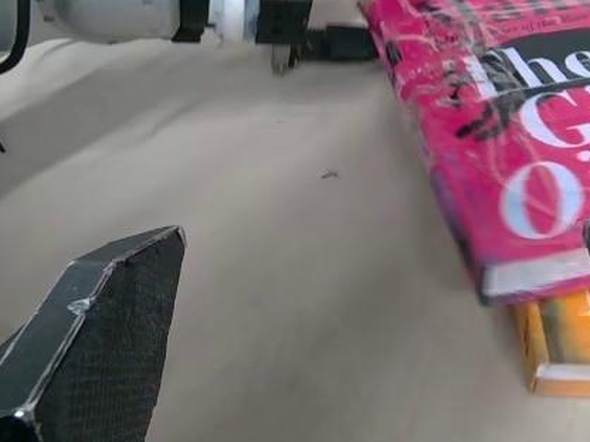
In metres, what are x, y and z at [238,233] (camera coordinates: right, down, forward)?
(-0.026, 0.006, 0.271)

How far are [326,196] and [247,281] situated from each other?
0.198ft

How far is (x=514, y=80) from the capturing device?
9.69 inches

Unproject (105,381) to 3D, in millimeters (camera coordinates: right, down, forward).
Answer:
(-23, 20, 72)

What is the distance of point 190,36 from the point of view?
0.993ft

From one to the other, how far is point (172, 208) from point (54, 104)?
123mm

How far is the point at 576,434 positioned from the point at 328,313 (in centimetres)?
10.4

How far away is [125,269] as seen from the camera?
3.15 inches

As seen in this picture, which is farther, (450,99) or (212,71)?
(212,71)

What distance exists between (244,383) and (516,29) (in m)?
0.215

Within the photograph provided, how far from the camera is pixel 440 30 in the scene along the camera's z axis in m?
0.284

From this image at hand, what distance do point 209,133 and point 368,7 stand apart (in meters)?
0.120

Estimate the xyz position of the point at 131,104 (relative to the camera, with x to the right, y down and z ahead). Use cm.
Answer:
(-9.8, -7.1, 33.8)

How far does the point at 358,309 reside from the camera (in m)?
0.240

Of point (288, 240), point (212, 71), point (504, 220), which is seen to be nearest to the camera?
point (504, 220)

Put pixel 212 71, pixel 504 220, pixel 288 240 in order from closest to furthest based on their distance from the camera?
pixel 504 220 < pixel 288 240 < pixel 212 71

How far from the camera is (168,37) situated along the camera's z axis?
29.7cm

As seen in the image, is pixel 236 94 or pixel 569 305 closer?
pixel 569 305

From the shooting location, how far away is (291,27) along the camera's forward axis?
0.293 metres

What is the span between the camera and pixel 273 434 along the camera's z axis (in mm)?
212

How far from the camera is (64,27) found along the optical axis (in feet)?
0.911

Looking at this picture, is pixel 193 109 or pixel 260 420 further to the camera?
pixel 193 109

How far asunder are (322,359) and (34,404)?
0.584 ft
